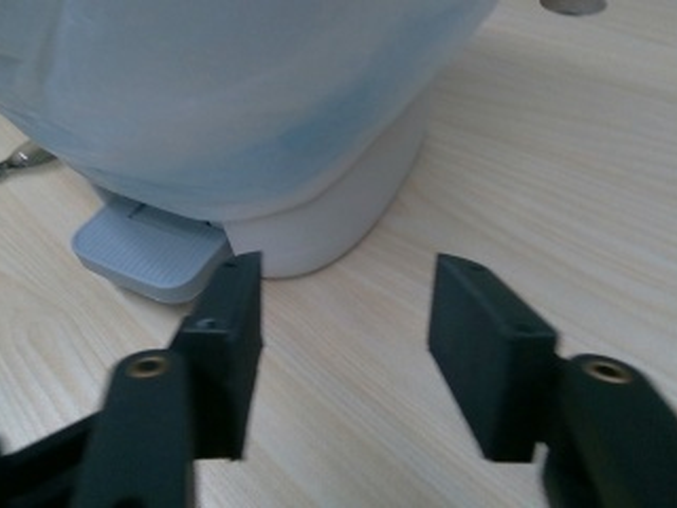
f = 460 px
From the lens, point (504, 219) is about 24cm away.
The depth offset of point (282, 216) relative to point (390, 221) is -6cm.
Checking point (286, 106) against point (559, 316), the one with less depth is point (286, 106).
